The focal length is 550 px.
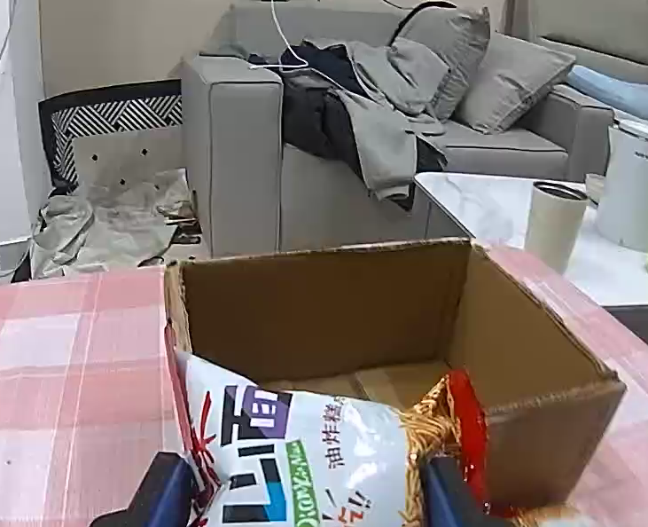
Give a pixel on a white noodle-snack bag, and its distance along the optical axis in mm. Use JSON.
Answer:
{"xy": [320, 496], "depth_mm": 98}

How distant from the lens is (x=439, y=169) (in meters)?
1.480

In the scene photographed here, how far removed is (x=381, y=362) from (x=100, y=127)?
1.789 meters

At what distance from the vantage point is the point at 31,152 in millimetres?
1483

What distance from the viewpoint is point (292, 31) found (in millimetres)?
1794

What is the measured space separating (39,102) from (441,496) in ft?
6.250

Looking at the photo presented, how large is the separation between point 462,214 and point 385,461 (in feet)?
2.899

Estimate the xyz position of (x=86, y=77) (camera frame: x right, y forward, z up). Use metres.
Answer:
(-0.845, 1.764, 0.692)

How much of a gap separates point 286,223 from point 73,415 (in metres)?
1.137

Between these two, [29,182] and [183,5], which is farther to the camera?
[183,5]

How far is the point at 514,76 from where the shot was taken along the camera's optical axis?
1.681 metres

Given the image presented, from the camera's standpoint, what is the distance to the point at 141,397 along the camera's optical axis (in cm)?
34.6

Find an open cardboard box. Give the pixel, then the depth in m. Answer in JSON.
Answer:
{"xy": [533, 381], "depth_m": 0.290}

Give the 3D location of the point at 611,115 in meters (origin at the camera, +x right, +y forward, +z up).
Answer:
(0.990, 1.657, 0.533)

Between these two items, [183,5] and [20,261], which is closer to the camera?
[20,261]

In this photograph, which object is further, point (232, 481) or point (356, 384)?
point (356, 384)

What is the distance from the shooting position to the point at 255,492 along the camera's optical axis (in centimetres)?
9.6

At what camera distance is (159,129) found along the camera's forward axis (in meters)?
1.913

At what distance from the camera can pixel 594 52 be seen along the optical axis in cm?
219.5
